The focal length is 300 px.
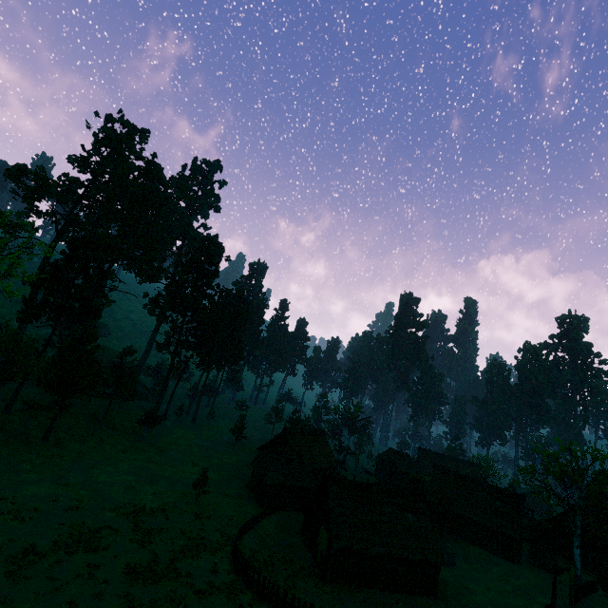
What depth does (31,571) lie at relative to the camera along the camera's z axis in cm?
1931

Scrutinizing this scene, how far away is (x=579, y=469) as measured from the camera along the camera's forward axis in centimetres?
3944

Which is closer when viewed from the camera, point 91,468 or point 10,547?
point 10,547

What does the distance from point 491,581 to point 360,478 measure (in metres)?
29.4

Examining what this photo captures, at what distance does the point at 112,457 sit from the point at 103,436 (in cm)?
469

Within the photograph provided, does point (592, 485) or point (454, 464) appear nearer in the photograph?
point (592, 485)

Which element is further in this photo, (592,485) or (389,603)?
(592,485)

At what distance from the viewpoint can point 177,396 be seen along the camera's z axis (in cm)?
7844

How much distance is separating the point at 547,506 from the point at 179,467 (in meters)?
85.5

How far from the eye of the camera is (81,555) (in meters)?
22.0

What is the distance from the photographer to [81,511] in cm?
2705

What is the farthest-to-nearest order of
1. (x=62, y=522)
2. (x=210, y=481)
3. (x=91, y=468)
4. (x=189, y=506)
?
(x=210, y=481), (x=91, y=468), (x=189, y=506), (x=62, y=522)

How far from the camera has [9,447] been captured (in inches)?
1298

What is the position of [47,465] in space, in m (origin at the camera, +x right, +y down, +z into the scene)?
(-27.76, 17.50, 32.84)

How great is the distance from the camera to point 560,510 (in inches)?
2849

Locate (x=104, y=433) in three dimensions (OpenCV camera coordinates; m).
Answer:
(-28.59, 18.54, 43.47)

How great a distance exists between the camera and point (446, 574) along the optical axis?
34.7 metres

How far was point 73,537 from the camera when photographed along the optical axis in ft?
77.9

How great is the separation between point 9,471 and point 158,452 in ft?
59.5

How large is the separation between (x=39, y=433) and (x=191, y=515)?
896 inches

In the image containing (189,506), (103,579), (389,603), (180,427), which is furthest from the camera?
(180,427)

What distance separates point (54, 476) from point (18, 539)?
443 inches

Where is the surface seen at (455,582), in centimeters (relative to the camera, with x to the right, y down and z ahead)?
(1645, 3027, 3300)
